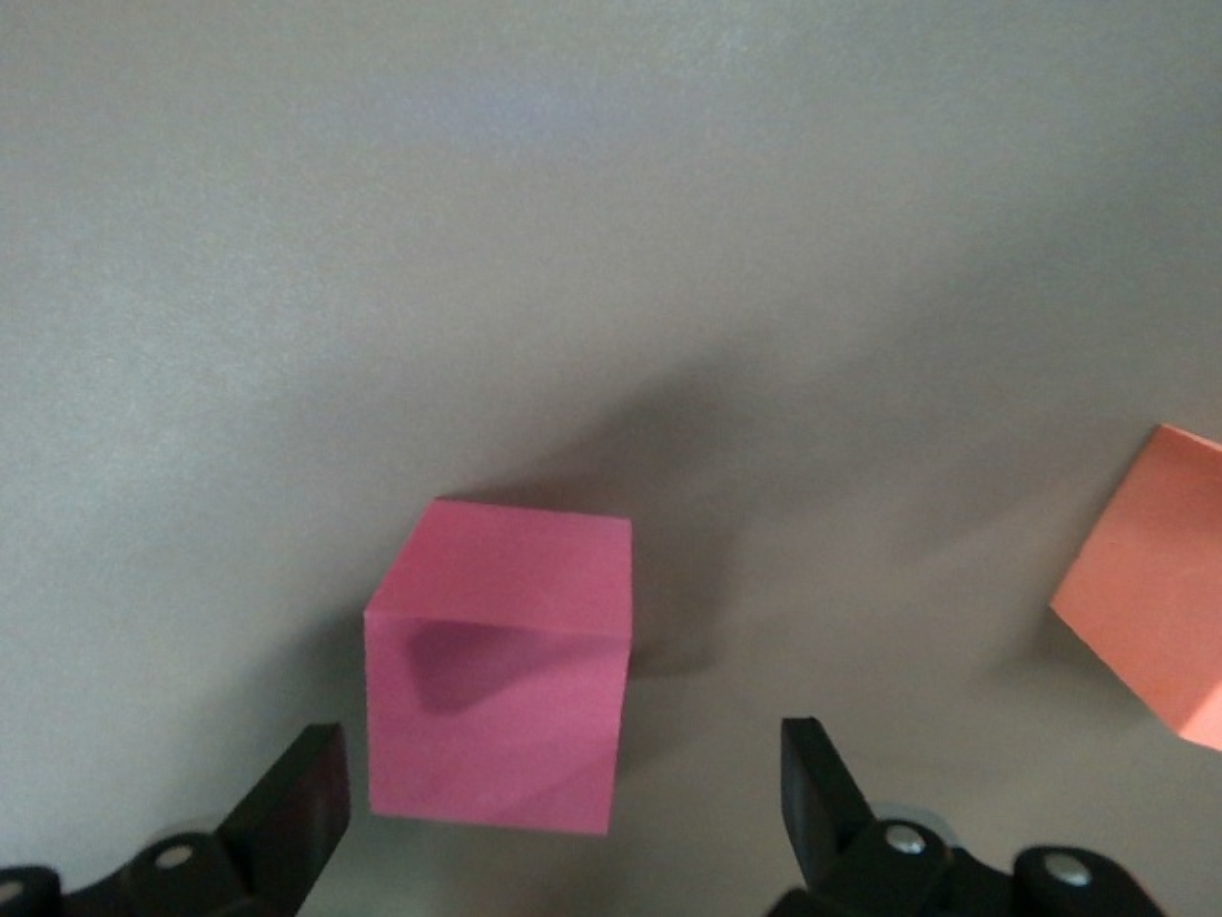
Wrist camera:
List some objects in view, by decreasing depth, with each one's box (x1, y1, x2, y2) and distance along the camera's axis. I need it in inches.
1. pink cube: [1052, 426, 1222, 751]; 7.6 in
2. pink cube: [365, 501, 632, 835]; 6.0 in

